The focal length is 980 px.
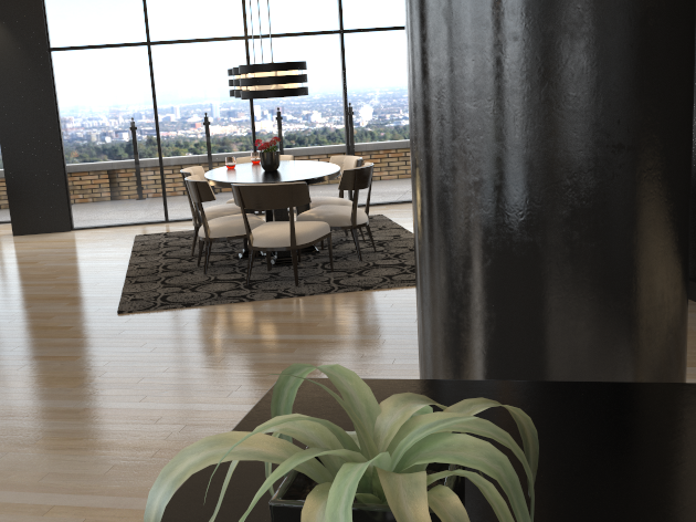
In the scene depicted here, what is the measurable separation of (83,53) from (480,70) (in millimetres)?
9415

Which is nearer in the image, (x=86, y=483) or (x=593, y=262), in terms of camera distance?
(x=593, y=262)

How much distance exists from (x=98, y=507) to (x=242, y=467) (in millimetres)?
2658

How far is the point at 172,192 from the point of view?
1143cm

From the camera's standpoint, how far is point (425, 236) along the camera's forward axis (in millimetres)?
2571

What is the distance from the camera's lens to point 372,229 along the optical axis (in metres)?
9.93

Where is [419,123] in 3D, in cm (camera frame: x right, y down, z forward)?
(18, -35, 253)

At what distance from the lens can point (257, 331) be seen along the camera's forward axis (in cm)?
622

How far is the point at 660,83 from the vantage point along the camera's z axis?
2534 mm

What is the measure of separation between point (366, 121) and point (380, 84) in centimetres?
45

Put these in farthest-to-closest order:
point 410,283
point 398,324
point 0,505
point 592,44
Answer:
point 410,283
point 398,324
point 0,505
point 592,44

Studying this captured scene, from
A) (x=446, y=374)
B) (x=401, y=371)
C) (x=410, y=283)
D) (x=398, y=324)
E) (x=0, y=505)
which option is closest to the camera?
(x=446, y=374)

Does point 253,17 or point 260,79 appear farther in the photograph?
point 253,17

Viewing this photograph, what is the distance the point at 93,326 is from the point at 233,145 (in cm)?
519

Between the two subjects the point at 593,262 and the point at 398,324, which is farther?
the point at 398,324

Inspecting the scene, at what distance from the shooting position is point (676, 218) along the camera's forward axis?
2.67 meters

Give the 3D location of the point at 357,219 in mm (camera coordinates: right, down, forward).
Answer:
(78, -347, 8281)

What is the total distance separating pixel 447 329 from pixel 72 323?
4705mm

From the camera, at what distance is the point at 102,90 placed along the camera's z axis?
11.1m

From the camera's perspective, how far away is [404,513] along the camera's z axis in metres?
0.72

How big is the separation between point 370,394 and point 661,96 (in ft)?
6.28

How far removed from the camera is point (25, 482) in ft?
13.0

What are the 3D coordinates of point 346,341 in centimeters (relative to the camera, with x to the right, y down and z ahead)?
(-1, 48, 586)
